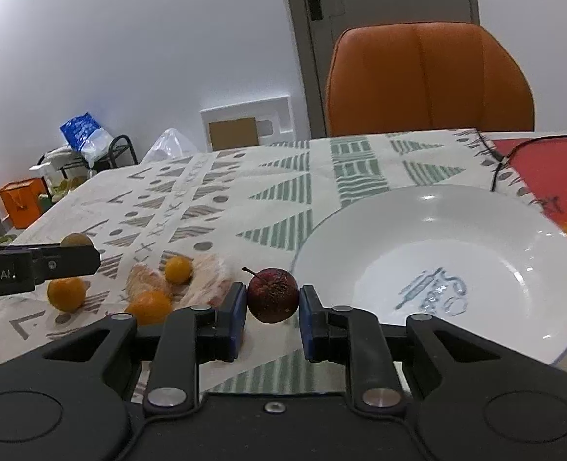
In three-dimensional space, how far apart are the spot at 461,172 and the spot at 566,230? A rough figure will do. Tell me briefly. Around 148 mm, point to point.
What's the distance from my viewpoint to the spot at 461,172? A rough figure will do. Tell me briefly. Somewhere near 389 mm.
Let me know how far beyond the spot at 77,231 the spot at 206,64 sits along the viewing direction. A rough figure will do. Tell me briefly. About 1195 mm further away.
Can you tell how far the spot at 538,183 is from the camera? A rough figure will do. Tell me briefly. 352 mm.
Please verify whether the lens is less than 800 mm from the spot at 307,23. no
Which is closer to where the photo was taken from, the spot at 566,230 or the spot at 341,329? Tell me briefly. The spot at 341,329, it seems.
